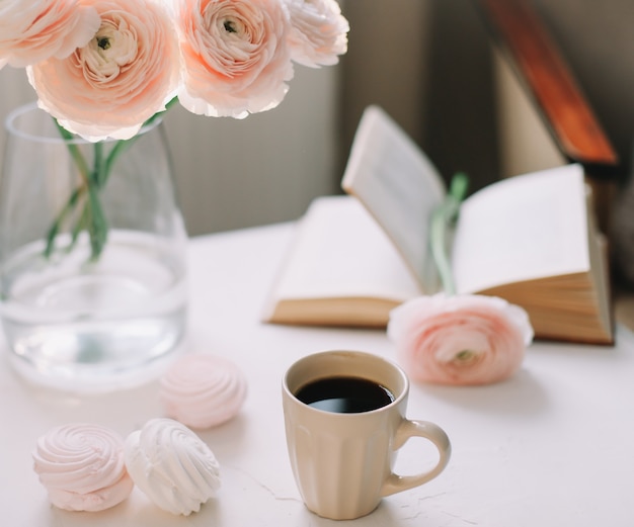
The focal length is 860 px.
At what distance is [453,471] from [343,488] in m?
0.13

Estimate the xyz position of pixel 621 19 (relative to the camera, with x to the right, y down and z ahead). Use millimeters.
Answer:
(570, -458, 1606)

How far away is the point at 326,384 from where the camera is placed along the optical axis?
2.24 ft

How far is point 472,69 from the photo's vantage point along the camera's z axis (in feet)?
5.89

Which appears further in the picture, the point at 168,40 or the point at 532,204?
the point at 532,204

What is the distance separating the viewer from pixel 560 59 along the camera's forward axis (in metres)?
1.45

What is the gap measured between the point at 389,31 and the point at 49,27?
124 cm

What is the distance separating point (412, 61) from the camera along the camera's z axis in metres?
1.79

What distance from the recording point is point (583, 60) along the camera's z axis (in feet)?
5.49

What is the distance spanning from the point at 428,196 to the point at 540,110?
0.30 m

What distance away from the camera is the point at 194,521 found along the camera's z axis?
0.66m

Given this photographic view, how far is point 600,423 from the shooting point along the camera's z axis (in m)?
0.79

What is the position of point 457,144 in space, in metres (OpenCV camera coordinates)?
(0.31, -0.26, 1.90)

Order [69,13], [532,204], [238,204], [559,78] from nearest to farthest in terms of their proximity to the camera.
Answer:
[69,13], [532,204], [559,78], [238,204]

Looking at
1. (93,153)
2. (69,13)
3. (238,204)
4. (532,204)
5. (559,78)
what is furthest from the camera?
(238,204)

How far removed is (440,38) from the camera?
1.80 m

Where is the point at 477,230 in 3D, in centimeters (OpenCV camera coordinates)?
(20, -4, 106)

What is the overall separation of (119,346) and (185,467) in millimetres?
207

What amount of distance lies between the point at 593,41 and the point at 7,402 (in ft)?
4.27

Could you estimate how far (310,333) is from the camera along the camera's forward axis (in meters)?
0.95

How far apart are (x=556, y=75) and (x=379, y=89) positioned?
1.58ft

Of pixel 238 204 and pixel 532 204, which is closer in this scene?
pixel 532 204

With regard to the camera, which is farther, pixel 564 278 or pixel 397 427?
pixel 564 278
